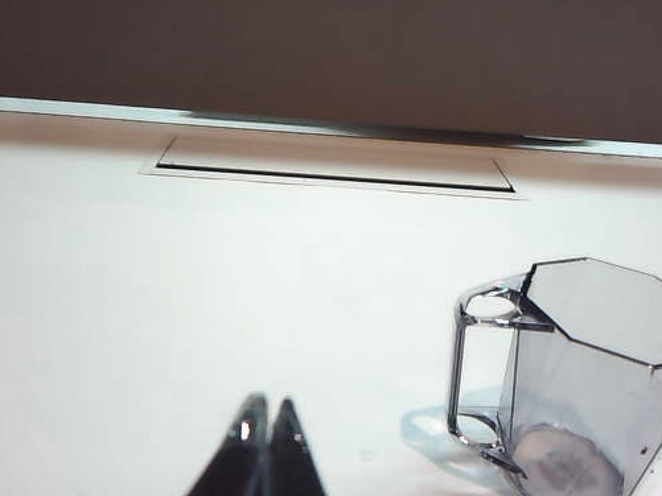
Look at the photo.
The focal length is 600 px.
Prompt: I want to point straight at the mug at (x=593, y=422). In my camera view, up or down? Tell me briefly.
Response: Down from the camera's view.

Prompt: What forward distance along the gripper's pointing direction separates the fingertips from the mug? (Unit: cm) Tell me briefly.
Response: Roughly 10.4 centimeters ahead of the tips.

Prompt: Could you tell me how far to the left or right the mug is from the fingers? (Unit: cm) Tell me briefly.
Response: It comes to 11.6 centimeters right.

